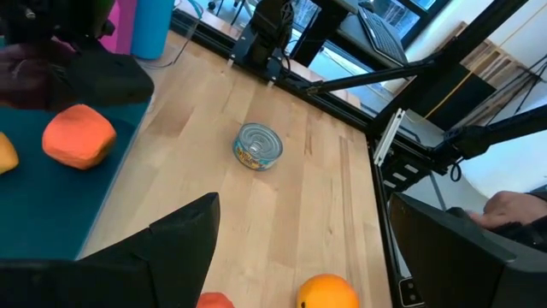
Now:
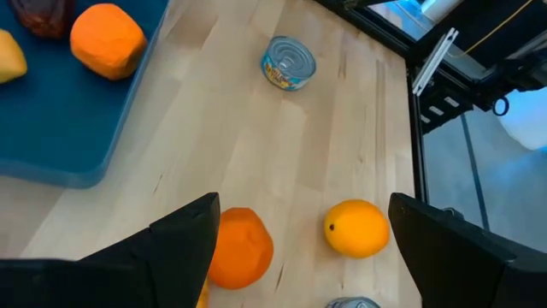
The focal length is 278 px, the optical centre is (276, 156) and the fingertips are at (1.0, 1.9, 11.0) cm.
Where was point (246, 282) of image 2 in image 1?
out of view
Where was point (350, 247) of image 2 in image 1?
out of view
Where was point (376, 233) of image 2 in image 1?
[346, 307]
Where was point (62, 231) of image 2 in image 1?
out of view
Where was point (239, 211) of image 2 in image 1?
[211, 296]
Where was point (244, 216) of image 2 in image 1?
[215, 300]
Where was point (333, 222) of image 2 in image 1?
[304, 299]
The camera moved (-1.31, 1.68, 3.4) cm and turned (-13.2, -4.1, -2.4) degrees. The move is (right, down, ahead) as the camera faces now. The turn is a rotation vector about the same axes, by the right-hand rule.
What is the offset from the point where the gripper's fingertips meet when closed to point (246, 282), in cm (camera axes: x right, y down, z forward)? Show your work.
Match in image 1: out of view, so can't triangulate
Depth by eye ≈ 24.6 cm
Right of the camera = (x - centre x) * depth / focal length = (246 - 276) * 24.6 / 278 = -2.7 cm
Down from the camera = (y - centre y) * depth / focal length = (282 - 156) * 24.6 / 278 = 11.1 cm
Offset = (right, down, depth) - fingertips = (-2.7, 11.1, 24.6) - (1.0, 1.9, 11.0) = (-3.7, 9.2, 13.6) cm
Would the fingertips close on that exact spot? no
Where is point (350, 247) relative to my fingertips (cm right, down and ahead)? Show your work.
Match in image 1: out of view, so can't triangulate
Depth by eye ≈ 31.6 cm
Right of the camera ≈ 8.6 cm
Down from the camera ≈ 10.4 cm
Offset = (right, down, depth) - fingertips = (8.6, 10.4, 31.6) - (1.0, 1.9, 11.0) = (7.6, 8.5, 20.6) cm
Would the fingertips close on that exact spot? no
